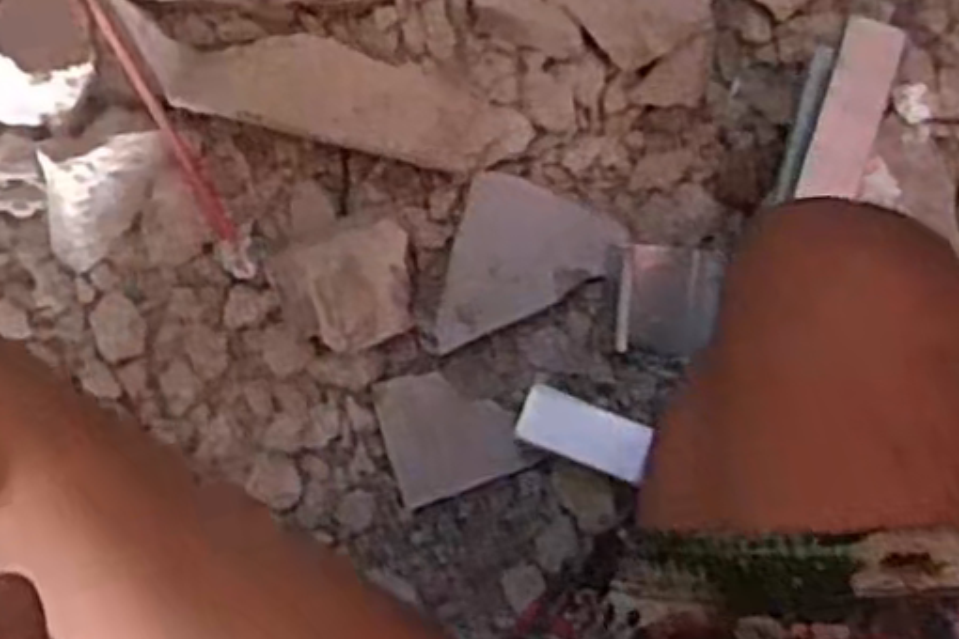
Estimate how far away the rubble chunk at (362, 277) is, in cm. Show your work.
Edge pixels: (351, 220), (351, 353)
Physical size ~ 8.0 cm
Apparent size = 353 - 220 = 133 px
Focal length ~ 1240 px
Distance from the camera = focal length * physical size / apparent size = 1240 * 8.0 / 133 = 74.6 cm
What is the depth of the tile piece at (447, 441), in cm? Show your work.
Edge pixels: (387, 455), (512, 410)
Physical size ~ 8.3 cm
Apparent size = sqrt((512 - 387)**2 + (455 - 410)**2) = 133 px
Distance from the camera = focal length * physical size / apparent size = 1240 * 8.3 / 133 = 77.4 cm
